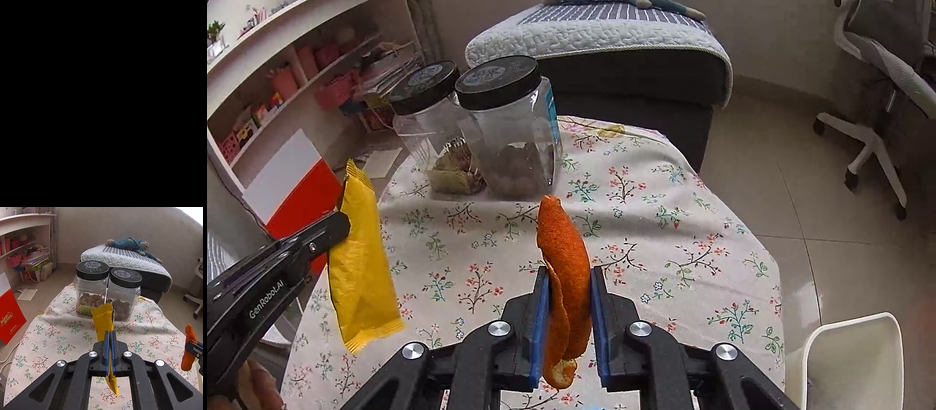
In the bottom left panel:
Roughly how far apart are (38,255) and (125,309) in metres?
1.017

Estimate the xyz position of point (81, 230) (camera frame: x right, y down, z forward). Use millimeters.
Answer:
(-234, -846, 870)

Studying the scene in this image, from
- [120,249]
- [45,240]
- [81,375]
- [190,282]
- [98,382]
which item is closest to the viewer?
[81,375]

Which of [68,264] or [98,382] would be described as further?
[68,264]

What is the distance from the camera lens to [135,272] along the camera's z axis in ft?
0.943

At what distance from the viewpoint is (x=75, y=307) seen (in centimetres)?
36.8

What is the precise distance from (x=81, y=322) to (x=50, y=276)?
1010 mm

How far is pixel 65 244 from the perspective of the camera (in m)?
0.996

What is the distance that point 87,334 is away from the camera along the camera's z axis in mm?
298

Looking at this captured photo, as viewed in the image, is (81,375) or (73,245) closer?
(81,375)

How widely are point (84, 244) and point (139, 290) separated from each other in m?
1.027

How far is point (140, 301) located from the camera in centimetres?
42.4

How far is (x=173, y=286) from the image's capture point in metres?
1.120

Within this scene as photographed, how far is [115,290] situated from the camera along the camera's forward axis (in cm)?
27.0

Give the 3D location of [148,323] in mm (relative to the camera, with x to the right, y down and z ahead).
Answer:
(173, 55, 347)

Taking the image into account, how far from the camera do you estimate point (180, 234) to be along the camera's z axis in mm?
662

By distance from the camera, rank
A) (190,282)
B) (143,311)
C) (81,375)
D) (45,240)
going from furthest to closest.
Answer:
(190,282) → (45,240) → (143,311) → (81,375)

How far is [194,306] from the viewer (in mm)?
931

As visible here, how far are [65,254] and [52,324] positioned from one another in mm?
1095

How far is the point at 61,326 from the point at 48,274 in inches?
38.56

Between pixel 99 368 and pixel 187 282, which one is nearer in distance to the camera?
pixel 99 368

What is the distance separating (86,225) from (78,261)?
46.1cm

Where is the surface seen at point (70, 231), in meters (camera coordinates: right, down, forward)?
(-0.368, -0.859, 0.882)
